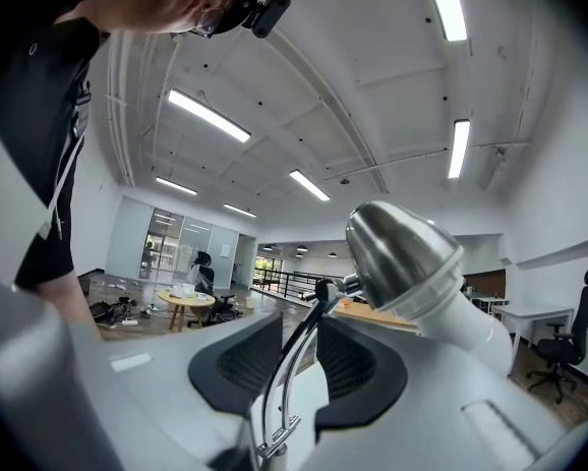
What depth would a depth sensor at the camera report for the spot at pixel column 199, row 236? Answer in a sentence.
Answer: It's 4.95 metres away.
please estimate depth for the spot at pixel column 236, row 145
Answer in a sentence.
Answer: It's 3.08 metres away.
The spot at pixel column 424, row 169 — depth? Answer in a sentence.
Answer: The camera is 2.37 metres from the spot at pixel column 424, row 169.
